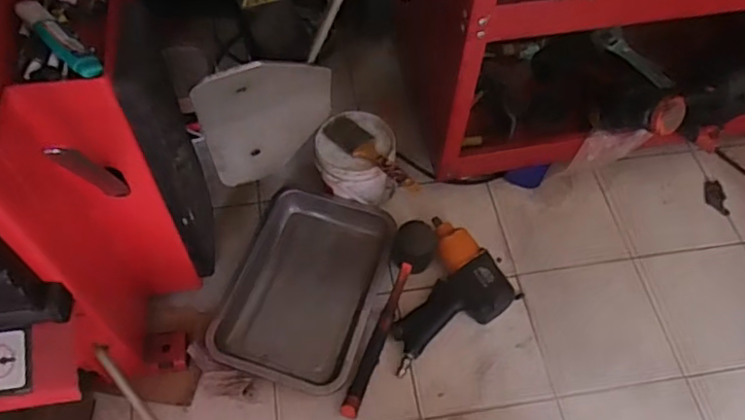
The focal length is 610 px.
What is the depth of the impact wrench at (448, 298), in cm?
92.2
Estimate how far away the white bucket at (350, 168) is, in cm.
101.4
